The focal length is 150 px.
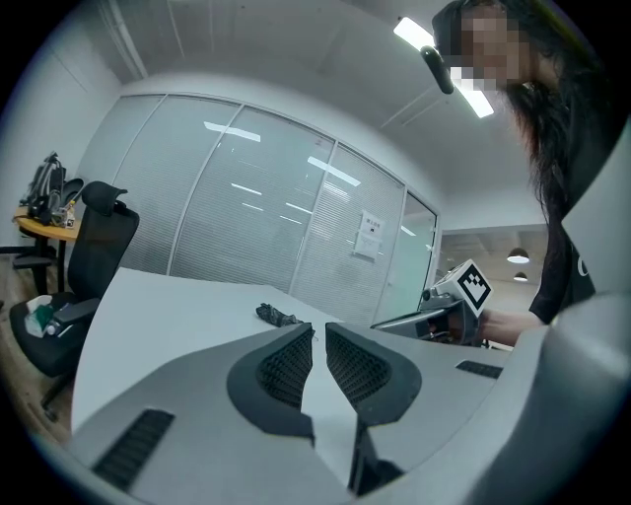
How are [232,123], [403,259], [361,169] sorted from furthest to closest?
1. [403,259]
2. [361,169]
3. [232,123]

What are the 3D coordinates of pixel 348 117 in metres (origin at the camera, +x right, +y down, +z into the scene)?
(0.402, -1.675, 1.468)

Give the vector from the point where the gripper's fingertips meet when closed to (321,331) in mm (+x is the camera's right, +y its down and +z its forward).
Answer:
(17, 316, 523)

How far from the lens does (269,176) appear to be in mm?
1205

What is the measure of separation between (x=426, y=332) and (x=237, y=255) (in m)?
1.28

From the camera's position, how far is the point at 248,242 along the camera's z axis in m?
1.18

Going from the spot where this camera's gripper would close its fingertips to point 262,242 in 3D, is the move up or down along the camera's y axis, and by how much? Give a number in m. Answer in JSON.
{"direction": "up", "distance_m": 0.132}

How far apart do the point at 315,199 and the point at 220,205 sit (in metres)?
0.84

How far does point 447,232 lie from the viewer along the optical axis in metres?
2.02

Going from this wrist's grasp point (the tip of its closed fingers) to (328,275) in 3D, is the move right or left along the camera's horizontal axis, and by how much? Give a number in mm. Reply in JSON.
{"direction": "right", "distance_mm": 113}

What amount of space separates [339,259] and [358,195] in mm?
721

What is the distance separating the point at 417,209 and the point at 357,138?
4.309 feet

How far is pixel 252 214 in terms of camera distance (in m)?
1.18

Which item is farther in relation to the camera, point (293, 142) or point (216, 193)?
point (293, 142)

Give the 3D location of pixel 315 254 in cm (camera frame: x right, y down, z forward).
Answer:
(-0.4, 3.3, 137.6)

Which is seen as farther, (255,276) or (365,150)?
(365,150)

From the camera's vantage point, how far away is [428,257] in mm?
2051

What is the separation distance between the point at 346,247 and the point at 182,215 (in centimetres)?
151.8

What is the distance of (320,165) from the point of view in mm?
1361

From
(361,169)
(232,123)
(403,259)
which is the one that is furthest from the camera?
(403,259)

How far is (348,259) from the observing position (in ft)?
4.90

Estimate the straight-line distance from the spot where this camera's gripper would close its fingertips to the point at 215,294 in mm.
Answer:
728

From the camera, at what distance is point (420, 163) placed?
1.91m

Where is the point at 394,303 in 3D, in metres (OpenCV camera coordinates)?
(1.047, 0.694, 1.794)

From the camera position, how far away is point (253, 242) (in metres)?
1.19

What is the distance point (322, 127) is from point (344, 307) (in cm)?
198.0

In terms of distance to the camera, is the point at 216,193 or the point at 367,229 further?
the point at 367,229
